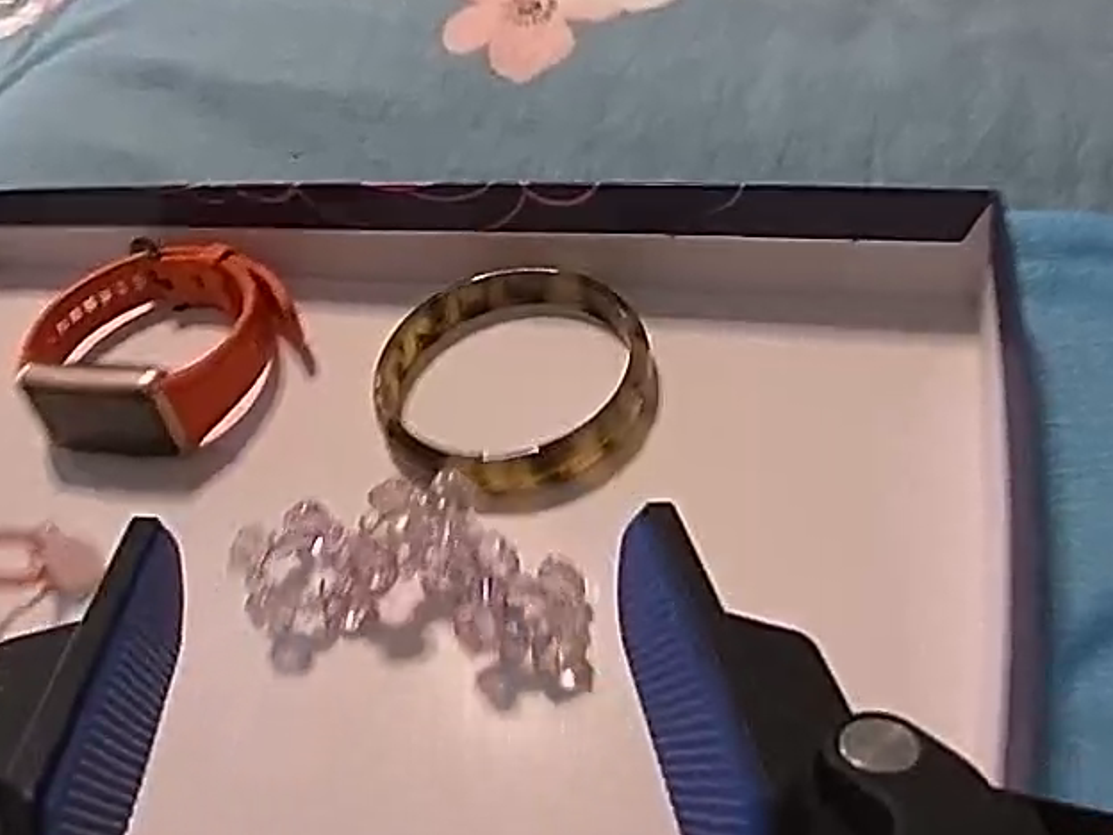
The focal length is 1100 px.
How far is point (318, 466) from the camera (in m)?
0.24
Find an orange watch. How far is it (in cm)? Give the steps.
Pixel: (97, 409)
Opposite edges: (46, 433), (266, 268)
Apparent span = √((266 − 46)² + (433 − 268)²) = 275 px
Real span ≈ 6.8 cm
Depth = focal length × real span ÷ apparent span = 1100 × 6.8 ÷ 275 = 27.2 cm
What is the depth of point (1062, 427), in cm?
18.9
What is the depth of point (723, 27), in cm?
44.3
